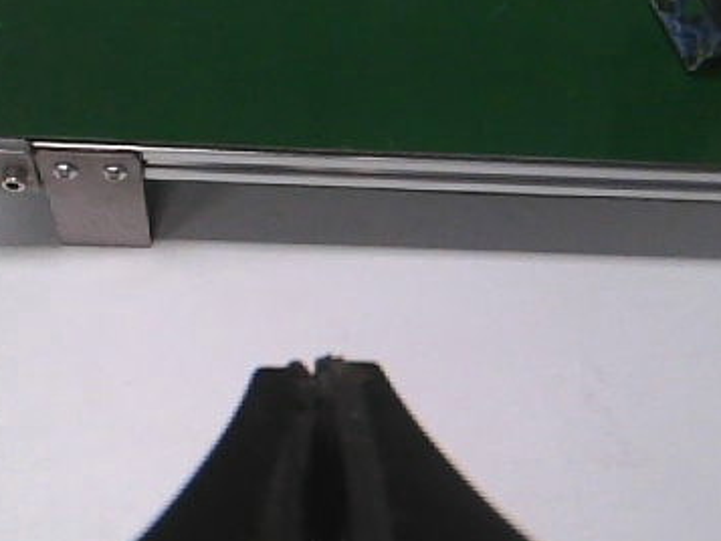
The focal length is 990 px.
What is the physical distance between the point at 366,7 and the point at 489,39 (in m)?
0.044

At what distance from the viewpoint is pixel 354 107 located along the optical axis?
32.5cm

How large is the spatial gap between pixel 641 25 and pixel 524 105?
58 millimetres

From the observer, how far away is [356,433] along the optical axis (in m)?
0.102

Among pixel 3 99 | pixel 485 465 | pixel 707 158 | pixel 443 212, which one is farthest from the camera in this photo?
pixel 443 212

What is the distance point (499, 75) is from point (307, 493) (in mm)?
258

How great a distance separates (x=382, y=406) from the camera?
0.108 metres

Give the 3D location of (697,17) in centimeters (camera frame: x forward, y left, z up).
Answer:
(33.3, -11.2, 8.5)

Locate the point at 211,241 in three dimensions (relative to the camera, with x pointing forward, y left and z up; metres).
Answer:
(0.376, 0.057, 0.011)

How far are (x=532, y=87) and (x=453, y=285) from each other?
84 millimetres

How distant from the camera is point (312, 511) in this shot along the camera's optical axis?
105 mm

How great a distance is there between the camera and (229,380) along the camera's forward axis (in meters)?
0.356

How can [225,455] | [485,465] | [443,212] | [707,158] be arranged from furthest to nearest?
1. [443,212]
2. [485,465]
3. [707,158]
4. [225,455]

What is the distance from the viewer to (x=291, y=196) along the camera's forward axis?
38.7cm

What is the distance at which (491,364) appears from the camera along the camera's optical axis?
1.214 ft

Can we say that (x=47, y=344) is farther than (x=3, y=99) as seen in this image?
Yes

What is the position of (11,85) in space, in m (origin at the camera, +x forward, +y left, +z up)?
(0.313, 0.113, 0.060)

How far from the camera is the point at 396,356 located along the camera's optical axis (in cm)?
36.7

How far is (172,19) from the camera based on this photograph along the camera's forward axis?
0.331m

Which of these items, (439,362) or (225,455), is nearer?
(225,455)

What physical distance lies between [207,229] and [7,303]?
0.078 m

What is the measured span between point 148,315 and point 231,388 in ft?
0.134

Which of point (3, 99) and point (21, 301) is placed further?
point (21, 301)
